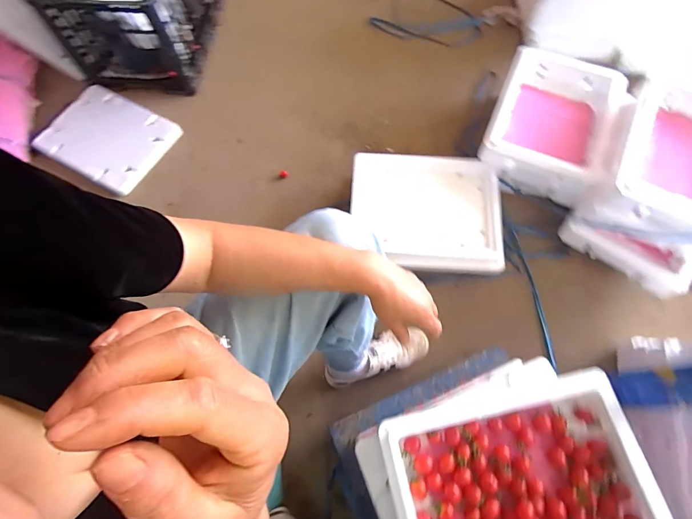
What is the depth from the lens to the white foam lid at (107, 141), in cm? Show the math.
Edges: (31, 145), (182, 129)
Actual span parallel to the image plane ≈ 46.3 cm
Span in the image = sqrt((182 - 31)^2 + (145 - 129)^2) = 152 px
Focal length ≈ 370 px
Depth = focal length * actual span / span in the image = 370 * 46.3 / 152 = 112.7 cm
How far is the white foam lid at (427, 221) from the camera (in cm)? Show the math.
Edges: (350, 212), (501, 212)
Actual span parallel to the image plane ≈ 37.0 cm
Span in the image = 501 - 350 = 151 px
Depth = focal length * actual span / span in the image = 370 * 37.0 / 151 = 90.7 cm
